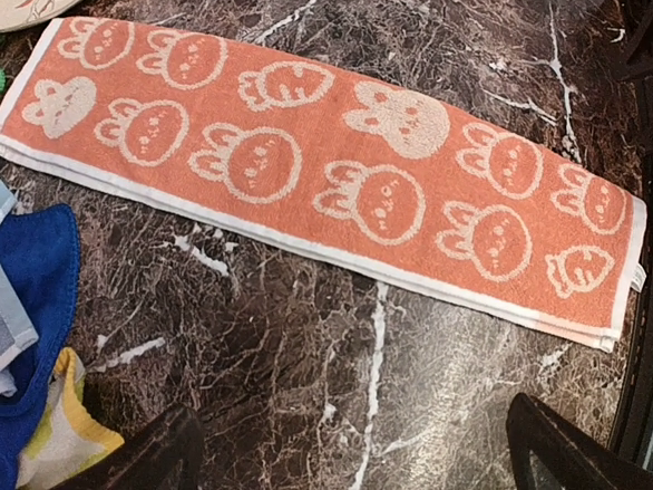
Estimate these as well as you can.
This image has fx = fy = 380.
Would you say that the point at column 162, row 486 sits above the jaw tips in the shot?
No.
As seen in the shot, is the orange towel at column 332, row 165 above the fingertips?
Yes.
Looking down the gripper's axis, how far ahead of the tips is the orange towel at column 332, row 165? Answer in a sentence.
In the gripper's forward direction, the gap from the tips to the orange towel at column 332, row 165 measures 6.3 inches.
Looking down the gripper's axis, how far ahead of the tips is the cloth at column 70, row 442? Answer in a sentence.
In the gripper's forward direction, the gap from the tips to the cloth at column 70, row 442 measures 0.8 inches.
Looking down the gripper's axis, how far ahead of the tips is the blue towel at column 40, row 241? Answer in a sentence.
In the gripper's forward direction, the gap from the tips to the blue towel at column 40, row 241 measures 4.0 inches.
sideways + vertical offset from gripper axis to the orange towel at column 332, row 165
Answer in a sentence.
The alignment correction needed for the orange towel at column 332, row 165 in the tool frame is 0.5 inches left and 1.0 inches up.
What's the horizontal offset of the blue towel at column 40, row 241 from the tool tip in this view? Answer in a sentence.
The TCP must translate sideways to align with the blue towel at column 40, row 241, by 7.7 inches left.
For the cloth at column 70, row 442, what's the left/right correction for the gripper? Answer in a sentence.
The lateral move that lines the hand up with the cloth at column 70, row 442 is 5.8 inches left.
